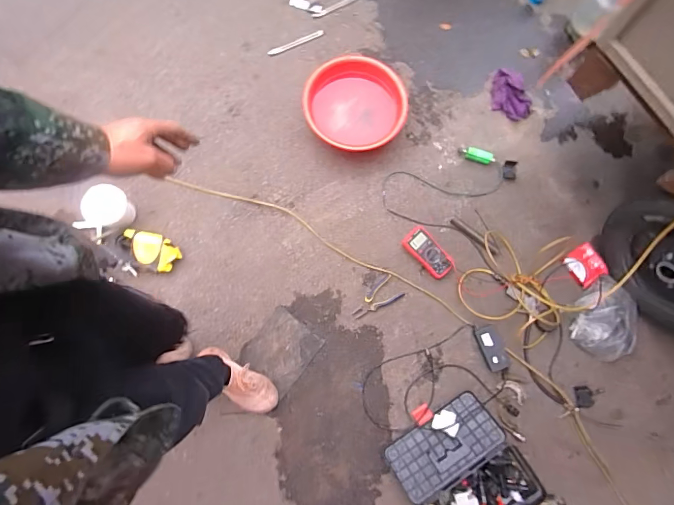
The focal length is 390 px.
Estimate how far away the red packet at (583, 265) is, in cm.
135.4
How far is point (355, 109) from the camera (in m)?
1.376
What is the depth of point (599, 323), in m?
1.254
